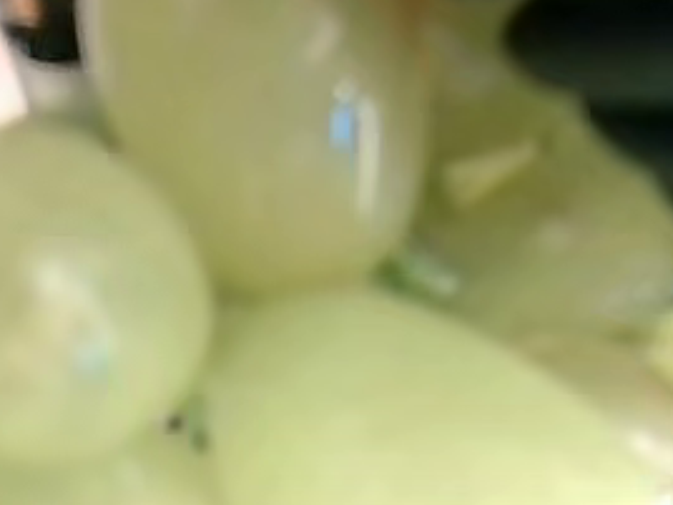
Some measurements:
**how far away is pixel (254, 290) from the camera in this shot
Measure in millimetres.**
73 millimetres

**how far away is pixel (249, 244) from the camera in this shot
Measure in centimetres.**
7.1 centimetres

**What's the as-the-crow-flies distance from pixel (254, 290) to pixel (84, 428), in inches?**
0.8 inches

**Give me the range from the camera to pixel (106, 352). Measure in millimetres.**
62 millimetres

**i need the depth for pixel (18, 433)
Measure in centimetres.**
6.1 centimetres

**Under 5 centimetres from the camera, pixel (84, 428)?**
no

